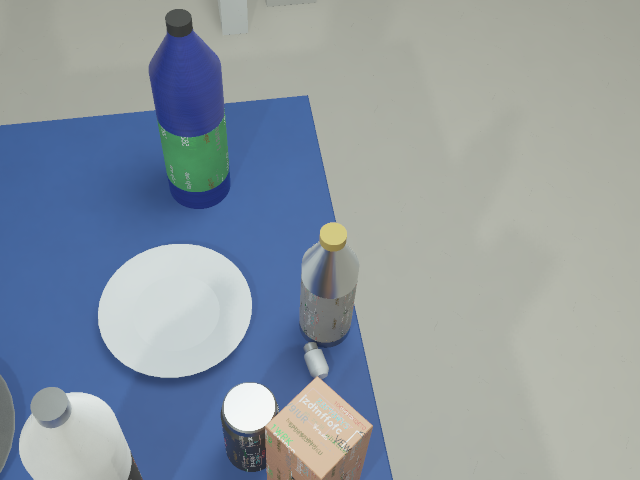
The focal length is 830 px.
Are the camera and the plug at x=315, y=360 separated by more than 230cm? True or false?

False.

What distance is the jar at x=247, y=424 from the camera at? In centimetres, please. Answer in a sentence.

The distance between the lens and the jar at x=247, y=424 is 88cm.

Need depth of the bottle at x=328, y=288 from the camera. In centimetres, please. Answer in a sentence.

The distance from the camera to the bottle at x=328, y=288 comes out to 94cm.

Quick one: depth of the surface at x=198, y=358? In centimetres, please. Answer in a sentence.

Measured from the camera, the surface at x=198, y=358 is 104cm away.

